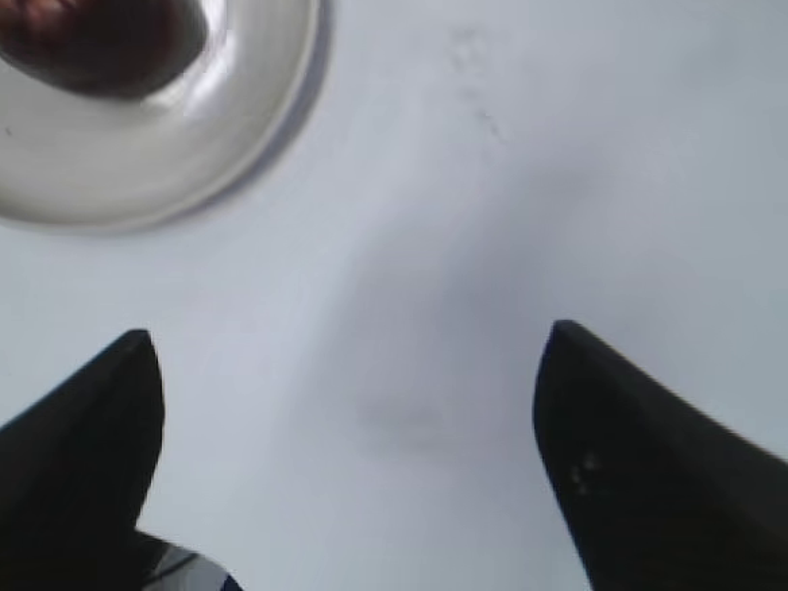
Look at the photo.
Report the depth value at the plate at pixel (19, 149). I need it in cm.
29.8cm
Where is the plate left-right relative to the gripper fingers, and how far, in cm?
14.5cm to the left
